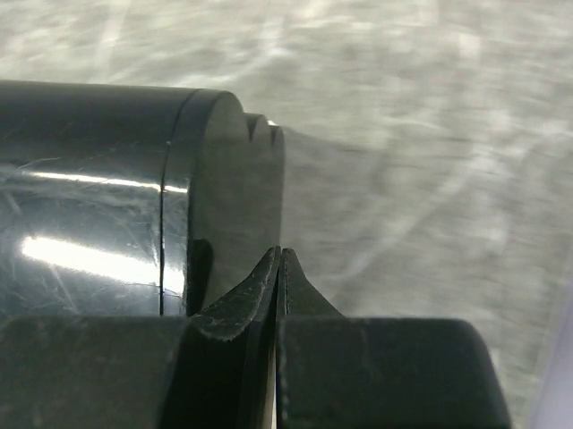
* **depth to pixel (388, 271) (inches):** 11
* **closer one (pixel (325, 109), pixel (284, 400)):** pixel (284, 400)
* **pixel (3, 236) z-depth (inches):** 5
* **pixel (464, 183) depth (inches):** 10
